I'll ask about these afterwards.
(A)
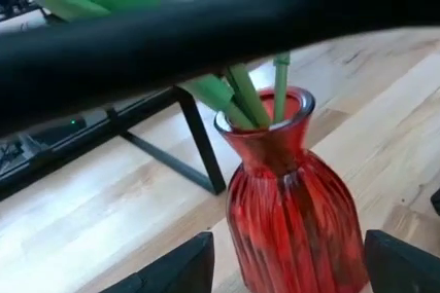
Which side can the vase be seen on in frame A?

Right.

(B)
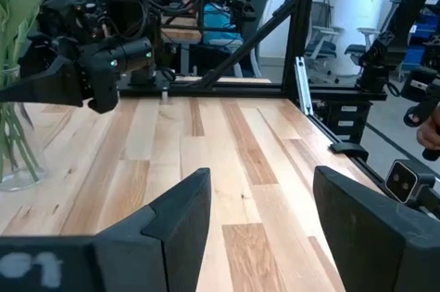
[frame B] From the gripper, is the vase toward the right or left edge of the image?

Left.

